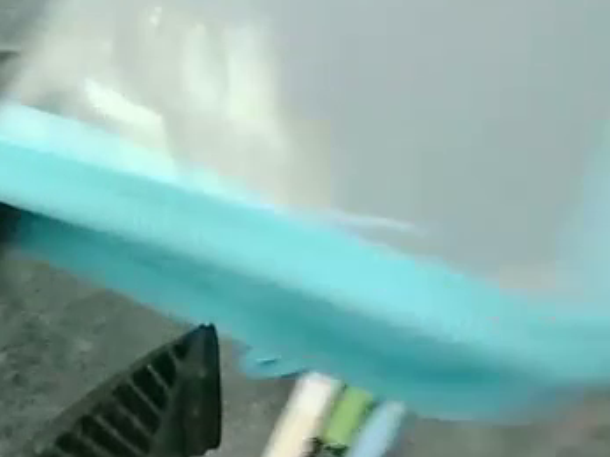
Q: Which object lies further away from the lens, the point at x=85, y=252 or the point at x=203, y=380? Format: JSON
A: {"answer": "point at x=85, y=252"}
Q: Tell me how far into the scene the point at x=21, y=431 sits, measured from the camera. I need it in centimetres. Format: JSON
A: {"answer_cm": 25.7}
Q: Between the point at x=53, y=403 and the point at x=582, y=95, which is nearer the lens? Format: JSON
A: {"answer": "point at x=582, y=95"}
Q: Could you estimate how far the point at x=58, y=231 is from the camera? I need it in centimetres. Format: JSON
A: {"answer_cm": 17.0}
Q: Not the pixel distance, the real one: how far is the point at x=58, y=231 from the point at x=582, y=95? I need it in centimetres. Format: JSON
A: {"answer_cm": 14.4}
Q: How far is the point at x=178, y=18 from where the picture was taken? I need it in centimetres. Format: JSON
A: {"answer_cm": 22.6}
Q: I'm wondering how far the point at x=178, y=18 is from the point at x=85, y=252. I need it in centimetres. Format: JSON
A: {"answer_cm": 8.4}
Q: Please determine how far apart the point at x=21, y=431 and the point at x=203, y=380 are. I need it in centimetres. Format: JSON
A: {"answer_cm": 16.3}
